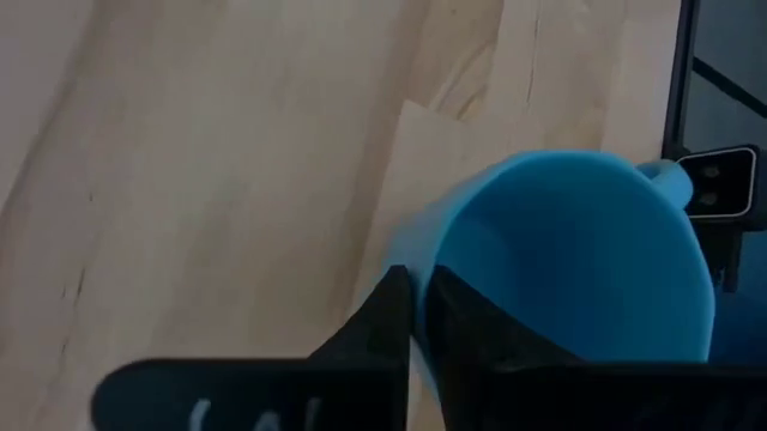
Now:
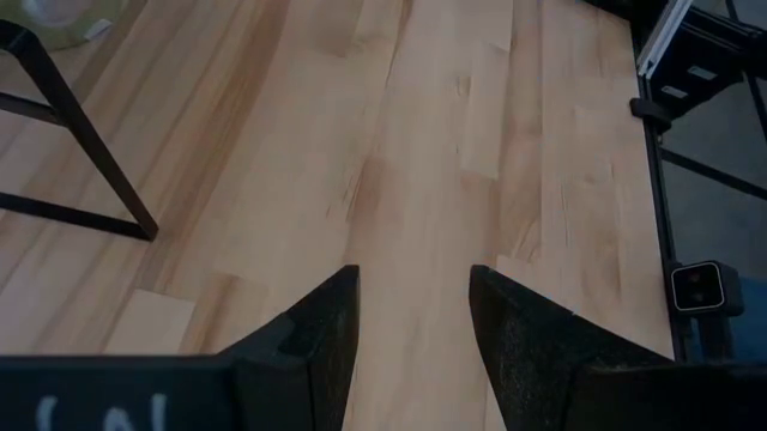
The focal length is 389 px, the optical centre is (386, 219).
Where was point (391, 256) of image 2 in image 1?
[184, 74]
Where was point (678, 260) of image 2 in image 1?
[685, 145]
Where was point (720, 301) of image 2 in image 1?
[744, 208]
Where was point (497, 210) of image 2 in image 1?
[419, 19]
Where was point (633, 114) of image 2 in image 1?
out of view
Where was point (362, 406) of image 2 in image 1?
[86, 350]
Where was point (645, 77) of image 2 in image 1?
out of view
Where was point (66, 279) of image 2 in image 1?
out of view
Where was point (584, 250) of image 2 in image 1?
[554, 111]
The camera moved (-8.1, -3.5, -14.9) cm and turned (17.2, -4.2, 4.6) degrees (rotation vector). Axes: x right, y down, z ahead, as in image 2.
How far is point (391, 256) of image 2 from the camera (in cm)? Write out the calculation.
Same point in image 1: (184, 74)
Lens distortion: small
Corrected for the turn = (184, 74) rotated by (-17.2, 4.2, -4.6) degrees = (223, 213)
Parallax in x = 223 - 391 = -168 px
Pixels from centre = 223 - 386 = -163 px
Depth = (focal length * move right - pixels from centre * move ahead) / parallax = (389 * (-8.1) - (-163) * (-14.9)) / (-168) = (-3150.9 - 2428.7) / (-168) = -5579.6 / (-168) = 33.2 cm
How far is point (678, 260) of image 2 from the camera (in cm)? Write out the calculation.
Same point in image 1: (685, 145)
Lens distortion: small
Corrected for the turn = (685, 145) rotated by (-17.2, 4.2, -4.6) degrees = (723, 236)
Parallax in x = 723 - 678 = 45 px
Pixels from centre = 723 - 386 = 337 px
Depth = (focal length * move right - pixels from centre * move ahead) / parallax = (389 * (-8.1) - 337 * (-14.9)) / 45 = (-3150.9 - (-5021.3)) / 45 = 1870.4 / 45 = 41.6 cm
